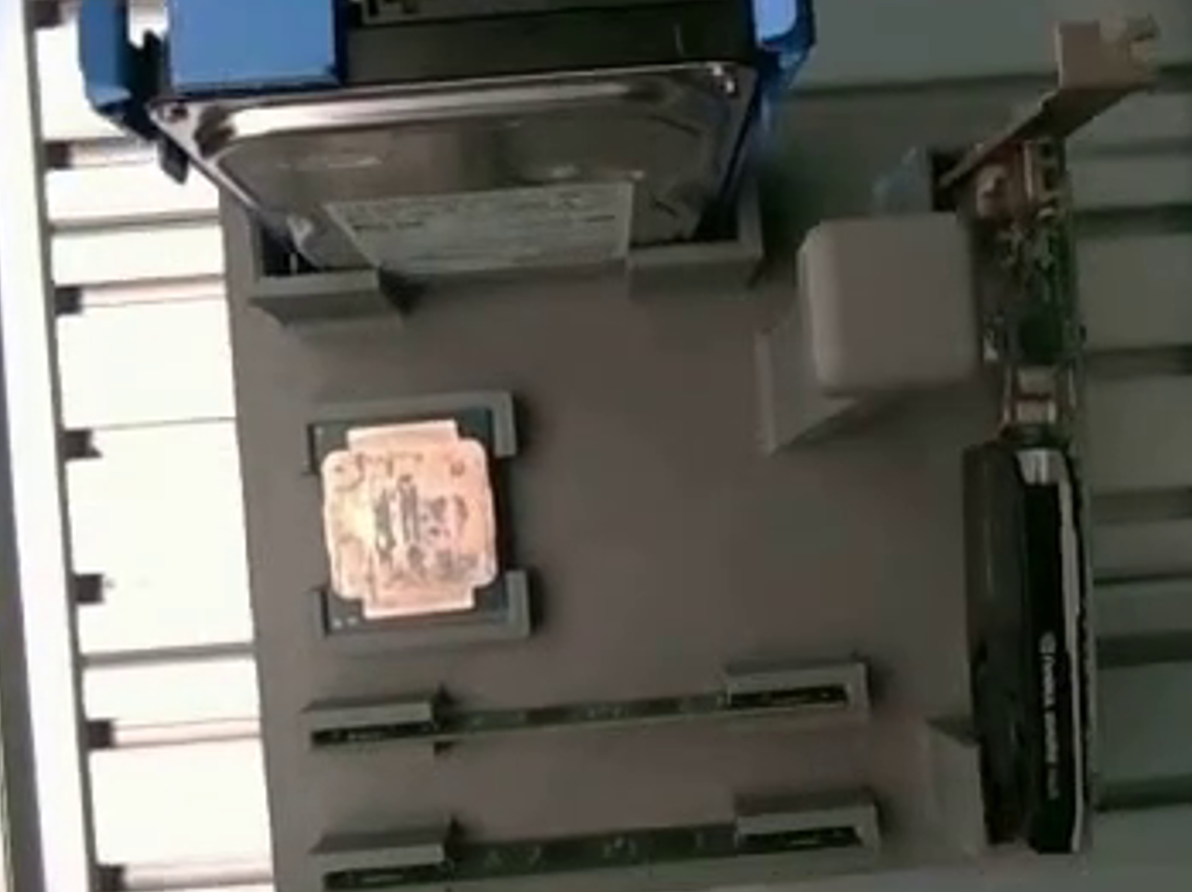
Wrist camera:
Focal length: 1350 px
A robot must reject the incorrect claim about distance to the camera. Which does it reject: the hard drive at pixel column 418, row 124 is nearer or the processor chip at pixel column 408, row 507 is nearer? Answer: the processor chip is nearer
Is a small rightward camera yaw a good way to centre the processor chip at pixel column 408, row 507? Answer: no
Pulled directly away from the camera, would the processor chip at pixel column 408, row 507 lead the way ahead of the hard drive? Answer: yes
